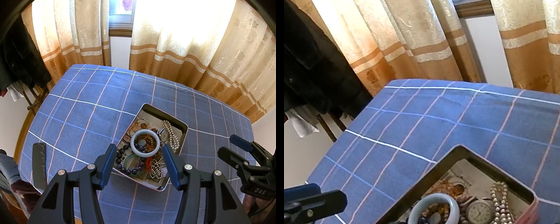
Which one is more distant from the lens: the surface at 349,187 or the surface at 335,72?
The surface at 335,72
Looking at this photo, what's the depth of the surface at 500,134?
~36.6 centimetres
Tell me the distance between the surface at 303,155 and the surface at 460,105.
~129.8 centimetres
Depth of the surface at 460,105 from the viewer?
~46.7 centimetres
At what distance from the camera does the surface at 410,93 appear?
~60.6 centimetres
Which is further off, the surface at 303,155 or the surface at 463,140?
The surface at 303,155
